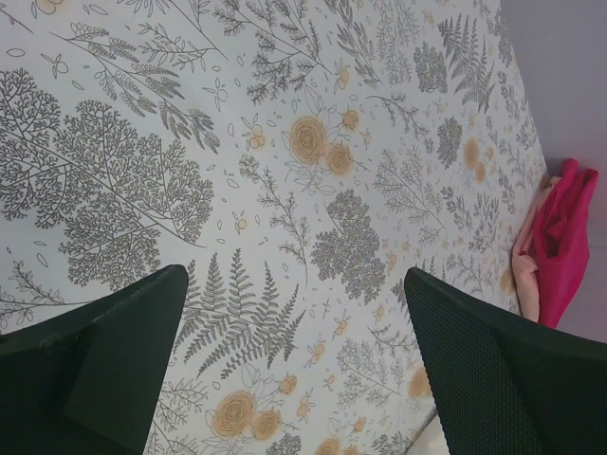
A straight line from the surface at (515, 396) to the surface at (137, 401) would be 98 mm long.
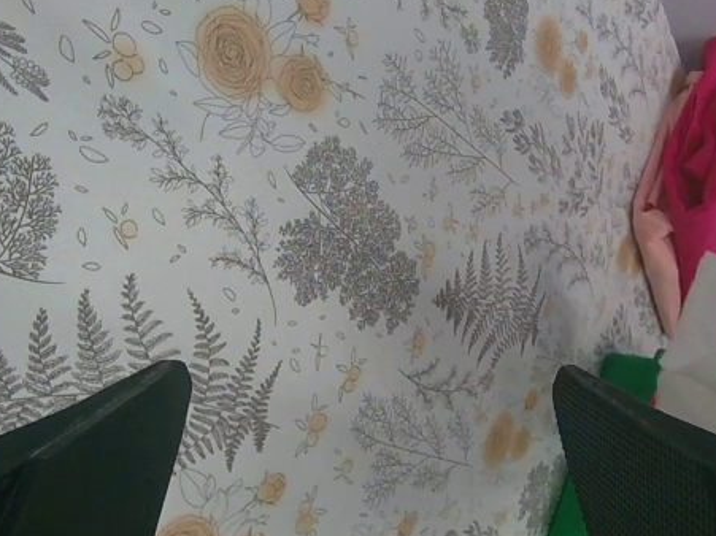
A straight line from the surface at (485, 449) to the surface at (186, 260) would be 313 mm long.
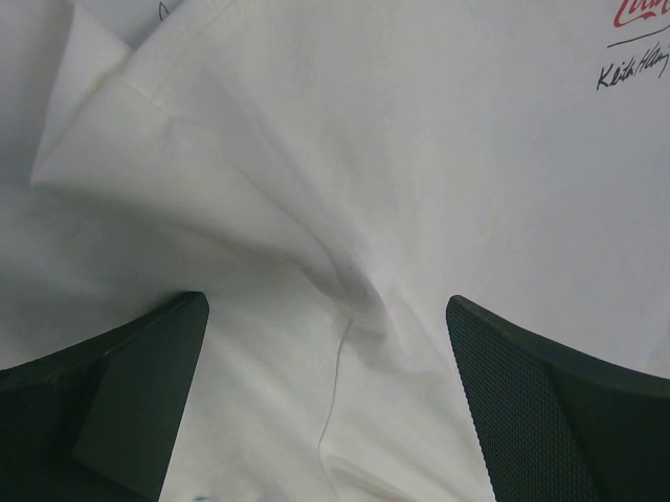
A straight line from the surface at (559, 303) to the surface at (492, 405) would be 212 mm long.
